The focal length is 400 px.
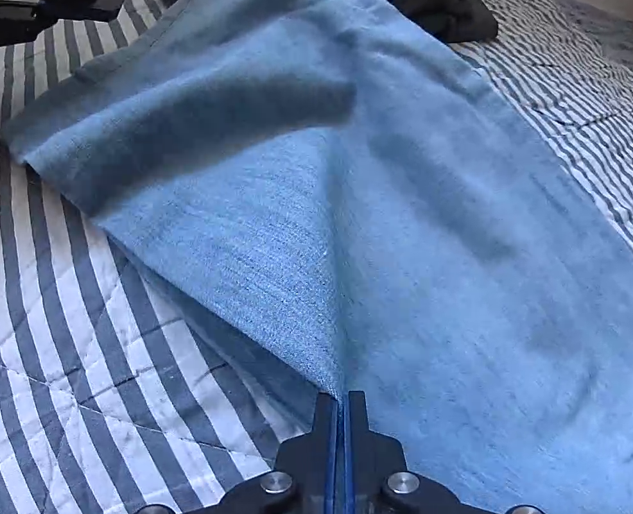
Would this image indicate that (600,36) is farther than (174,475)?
Yes

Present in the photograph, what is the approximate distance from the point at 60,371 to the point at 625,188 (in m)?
0.463

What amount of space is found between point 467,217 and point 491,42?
0.318 meters

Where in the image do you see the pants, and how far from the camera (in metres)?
(402,216), 0.200 metres

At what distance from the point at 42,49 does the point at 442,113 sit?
0.354 metres

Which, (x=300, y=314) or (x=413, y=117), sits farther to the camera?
(x=413, y=117)

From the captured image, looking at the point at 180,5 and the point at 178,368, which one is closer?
the point at 178,368

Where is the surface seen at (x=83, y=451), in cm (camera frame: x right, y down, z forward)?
(-10.3, 8.0, 13.5)

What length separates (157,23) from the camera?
9.54 inches

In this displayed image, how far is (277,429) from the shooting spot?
155 millimetres

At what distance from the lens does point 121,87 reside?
212 millimetres

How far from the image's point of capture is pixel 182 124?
182 millimetres

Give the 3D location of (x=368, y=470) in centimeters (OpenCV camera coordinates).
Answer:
(1.1, 4.6, 7.6)

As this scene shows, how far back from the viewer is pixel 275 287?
0.125 metres

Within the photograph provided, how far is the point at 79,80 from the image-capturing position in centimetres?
21.7

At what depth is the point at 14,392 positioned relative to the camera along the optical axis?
13.9cm

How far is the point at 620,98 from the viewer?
16.68 inches
